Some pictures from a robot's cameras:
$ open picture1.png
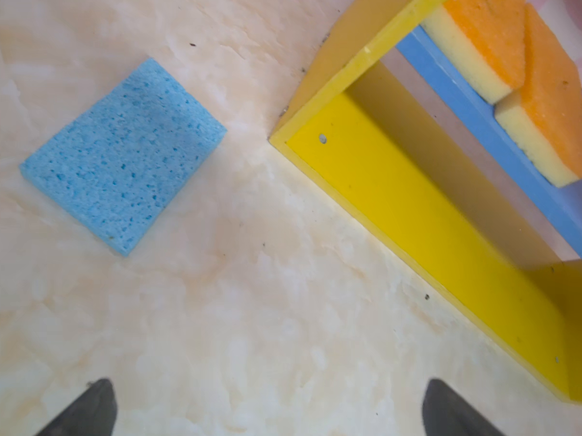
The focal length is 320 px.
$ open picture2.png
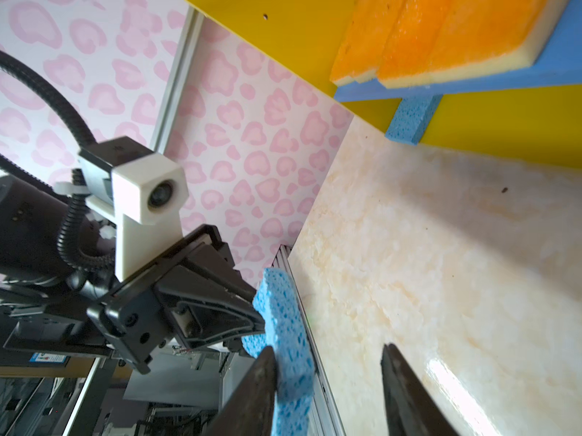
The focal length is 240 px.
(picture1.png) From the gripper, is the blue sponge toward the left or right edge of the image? left
